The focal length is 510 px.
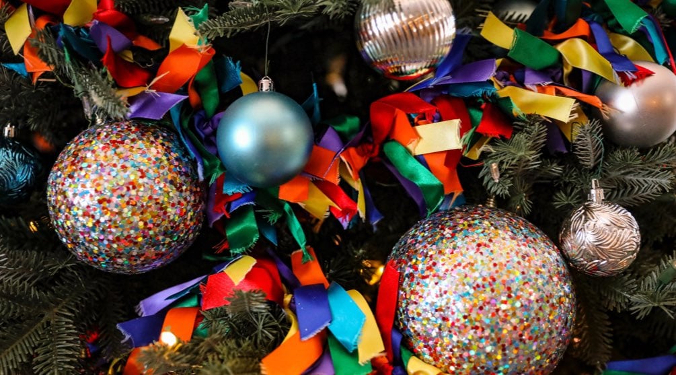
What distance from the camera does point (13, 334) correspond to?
57 centimetres

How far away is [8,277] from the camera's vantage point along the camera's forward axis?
0.58 meters

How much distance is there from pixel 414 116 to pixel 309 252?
230mm

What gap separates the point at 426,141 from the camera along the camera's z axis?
2.17 ft

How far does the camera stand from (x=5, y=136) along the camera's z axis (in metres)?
0.65

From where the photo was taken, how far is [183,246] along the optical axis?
62cm

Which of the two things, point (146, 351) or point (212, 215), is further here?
point (212, 215)

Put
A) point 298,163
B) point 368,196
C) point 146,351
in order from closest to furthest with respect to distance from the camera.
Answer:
point 146,351 → point 298,163 → point 368,196

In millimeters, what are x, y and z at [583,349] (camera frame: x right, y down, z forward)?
(346, 228, 715)

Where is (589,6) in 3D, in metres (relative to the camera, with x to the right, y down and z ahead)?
(0.37, -0.26, 0.74)

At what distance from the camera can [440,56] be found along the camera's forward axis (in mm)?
601

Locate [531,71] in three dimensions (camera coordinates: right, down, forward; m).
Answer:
(0.26, -0.16, 0.69)

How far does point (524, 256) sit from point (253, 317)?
0.32m

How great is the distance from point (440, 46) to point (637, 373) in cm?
53

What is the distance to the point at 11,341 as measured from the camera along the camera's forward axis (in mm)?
561

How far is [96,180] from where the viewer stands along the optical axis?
557 mm

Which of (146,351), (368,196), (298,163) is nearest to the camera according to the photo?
(146,351)

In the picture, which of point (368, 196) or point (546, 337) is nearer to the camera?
point (546, 337)

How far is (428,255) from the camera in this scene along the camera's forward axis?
1.97 ft

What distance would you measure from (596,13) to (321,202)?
489 mm

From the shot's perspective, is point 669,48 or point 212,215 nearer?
point 212,215

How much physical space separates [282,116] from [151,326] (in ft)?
1.00

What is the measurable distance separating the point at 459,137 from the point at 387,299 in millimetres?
222
